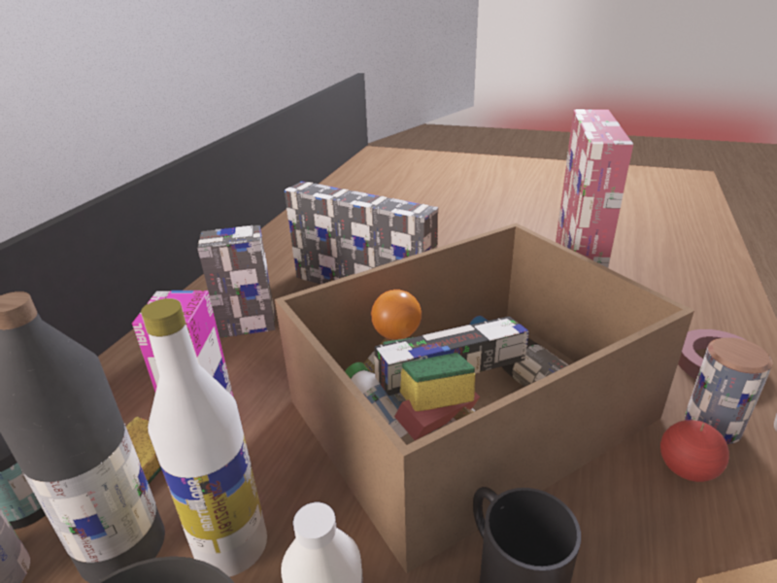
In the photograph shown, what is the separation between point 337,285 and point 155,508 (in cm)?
32.8

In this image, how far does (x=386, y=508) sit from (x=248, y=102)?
350.6 cm

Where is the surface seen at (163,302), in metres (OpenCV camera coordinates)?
(-0.180, 0.009, 0.437)

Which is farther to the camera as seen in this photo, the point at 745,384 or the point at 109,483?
the point at 745,384

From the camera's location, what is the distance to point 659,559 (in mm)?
555

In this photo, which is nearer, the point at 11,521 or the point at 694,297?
the point at 11,521

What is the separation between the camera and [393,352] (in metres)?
0.603

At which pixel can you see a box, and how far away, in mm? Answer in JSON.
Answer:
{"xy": [237, 280], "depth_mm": 861}

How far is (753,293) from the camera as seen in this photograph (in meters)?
0.971

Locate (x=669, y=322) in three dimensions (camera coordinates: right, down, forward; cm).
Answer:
(31.7, 3.4, 61.5)

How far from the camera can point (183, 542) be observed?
0.589 metres

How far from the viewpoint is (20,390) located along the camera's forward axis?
429mm

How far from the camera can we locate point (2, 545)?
20.71 inches

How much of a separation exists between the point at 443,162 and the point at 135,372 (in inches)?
43.35

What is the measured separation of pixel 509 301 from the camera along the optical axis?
915mm

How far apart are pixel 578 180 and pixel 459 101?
484.8 centimetres

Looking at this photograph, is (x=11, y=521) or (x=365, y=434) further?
(x=11, y=521)

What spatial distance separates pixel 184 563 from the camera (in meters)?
0.471
